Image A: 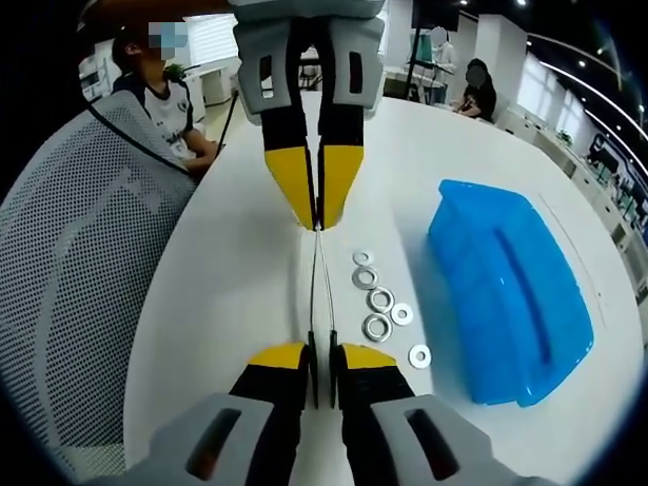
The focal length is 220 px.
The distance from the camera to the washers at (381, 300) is 14.4 centimeters.
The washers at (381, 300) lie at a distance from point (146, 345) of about 17.1 centimeters.
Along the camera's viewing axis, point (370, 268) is 16.0 centimeters out.
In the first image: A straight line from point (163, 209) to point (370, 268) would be 21.0 centimeters long.
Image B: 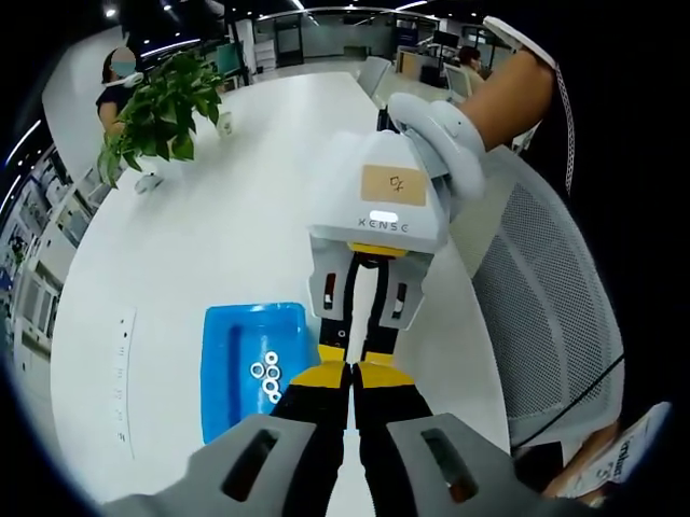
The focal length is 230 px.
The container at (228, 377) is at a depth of 22.1 centimeters.
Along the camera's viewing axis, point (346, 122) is 59.8 centimeters out.
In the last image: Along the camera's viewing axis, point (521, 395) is 20.4 centimeters out.
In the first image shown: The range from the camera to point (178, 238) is 17.1 centimeters.
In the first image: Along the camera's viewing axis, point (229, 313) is 13.2 centimeters out.
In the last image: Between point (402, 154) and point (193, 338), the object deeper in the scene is point (193, 338).
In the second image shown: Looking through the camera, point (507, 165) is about 26.6 centimeters away.
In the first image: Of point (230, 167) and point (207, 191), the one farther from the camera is point (230, 167).
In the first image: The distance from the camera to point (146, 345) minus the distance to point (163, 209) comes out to -8.0 centimeters.
